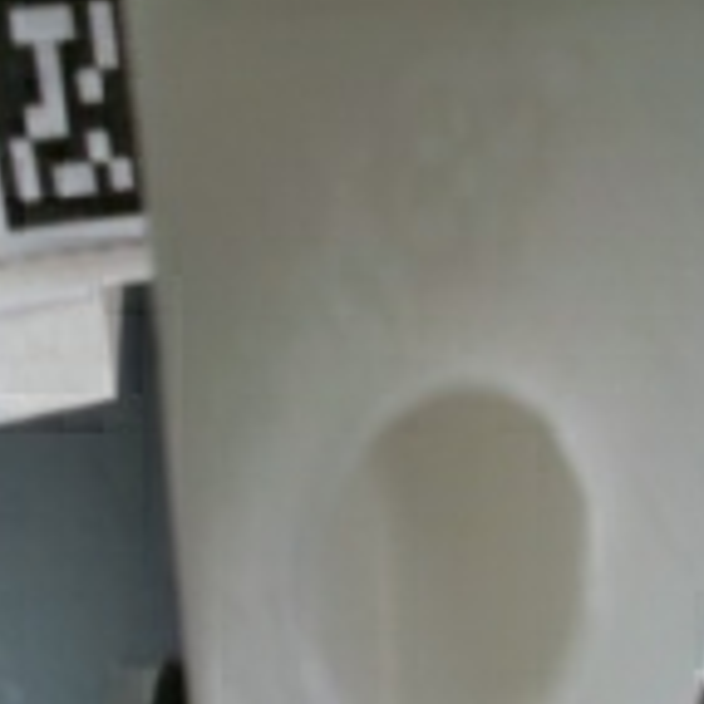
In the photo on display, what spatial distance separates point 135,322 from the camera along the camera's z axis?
231 millimetres

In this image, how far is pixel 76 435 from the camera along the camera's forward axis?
0.242m

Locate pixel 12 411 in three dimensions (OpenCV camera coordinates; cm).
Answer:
(-8.6, 0.8, 19.8)

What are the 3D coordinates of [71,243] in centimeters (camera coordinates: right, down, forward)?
(-4.0, -0.9, 11.0)

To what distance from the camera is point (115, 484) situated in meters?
0.249

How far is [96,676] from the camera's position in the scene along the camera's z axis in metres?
0.273

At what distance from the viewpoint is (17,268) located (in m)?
0.110

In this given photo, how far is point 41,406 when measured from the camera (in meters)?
0.199

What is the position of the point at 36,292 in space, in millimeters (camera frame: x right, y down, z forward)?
(-45, -5, 111)

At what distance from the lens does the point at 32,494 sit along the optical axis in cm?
24.7

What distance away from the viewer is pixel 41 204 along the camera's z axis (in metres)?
0.108

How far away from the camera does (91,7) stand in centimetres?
10.0
